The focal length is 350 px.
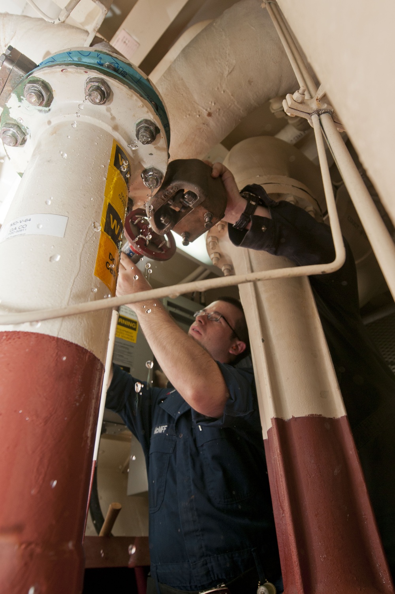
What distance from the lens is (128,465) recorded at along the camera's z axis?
1.71 meters

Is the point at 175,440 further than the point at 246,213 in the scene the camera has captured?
Yes

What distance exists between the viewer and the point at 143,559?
4.33ft

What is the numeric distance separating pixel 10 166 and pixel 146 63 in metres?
0.63

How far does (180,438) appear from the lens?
3.98 ft

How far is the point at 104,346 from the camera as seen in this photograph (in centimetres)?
48

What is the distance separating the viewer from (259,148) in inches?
53.5

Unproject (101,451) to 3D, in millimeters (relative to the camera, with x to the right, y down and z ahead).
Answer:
(-464, 745, 1682)

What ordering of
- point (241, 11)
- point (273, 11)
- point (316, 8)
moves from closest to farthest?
point (316, 8) → point (273, 11) → point (241, 11)

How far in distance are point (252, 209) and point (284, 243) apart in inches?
5.6

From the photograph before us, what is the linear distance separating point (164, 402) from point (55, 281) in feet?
3.35

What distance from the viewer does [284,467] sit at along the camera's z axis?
73cm

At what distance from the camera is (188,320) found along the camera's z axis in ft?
6.71

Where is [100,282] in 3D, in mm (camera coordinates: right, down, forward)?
(-139, -21, 496)

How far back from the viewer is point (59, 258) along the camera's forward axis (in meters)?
0.46

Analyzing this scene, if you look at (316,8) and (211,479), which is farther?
(211,479)

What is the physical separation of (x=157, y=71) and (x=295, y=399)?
3.47 ft

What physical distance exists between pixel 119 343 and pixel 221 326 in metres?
0.53

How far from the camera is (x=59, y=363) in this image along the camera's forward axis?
402 mm

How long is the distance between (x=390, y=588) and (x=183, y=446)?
26.8 inches

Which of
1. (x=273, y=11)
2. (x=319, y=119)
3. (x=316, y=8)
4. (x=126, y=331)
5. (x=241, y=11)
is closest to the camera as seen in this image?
(x=316, y=8)

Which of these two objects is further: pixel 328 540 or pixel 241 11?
pixel 241 11

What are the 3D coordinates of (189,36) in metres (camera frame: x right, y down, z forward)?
(-0.03, -0.85, 1.14)
